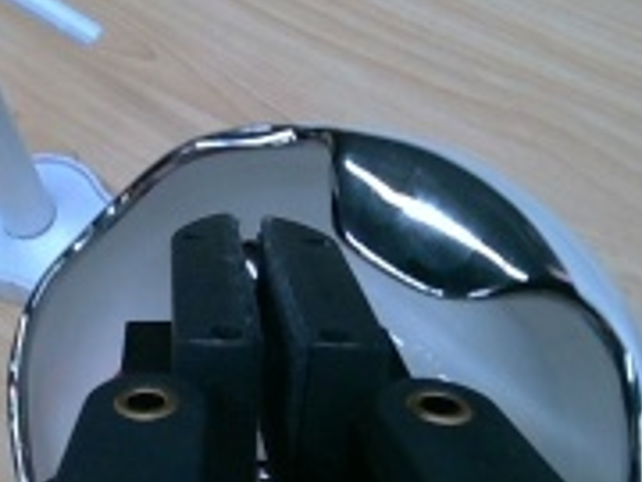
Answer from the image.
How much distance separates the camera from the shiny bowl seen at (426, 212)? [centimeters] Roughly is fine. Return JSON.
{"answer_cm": 14}
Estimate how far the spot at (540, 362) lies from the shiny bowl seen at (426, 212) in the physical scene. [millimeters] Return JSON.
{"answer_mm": 33}
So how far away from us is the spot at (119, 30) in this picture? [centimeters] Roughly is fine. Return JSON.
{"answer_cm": 35}
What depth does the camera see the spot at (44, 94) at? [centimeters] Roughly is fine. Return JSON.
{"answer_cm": 33}
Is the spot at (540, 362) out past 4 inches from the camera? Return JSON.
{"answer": true}
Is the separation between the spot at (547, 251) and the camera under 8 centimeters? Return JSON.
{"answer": false}
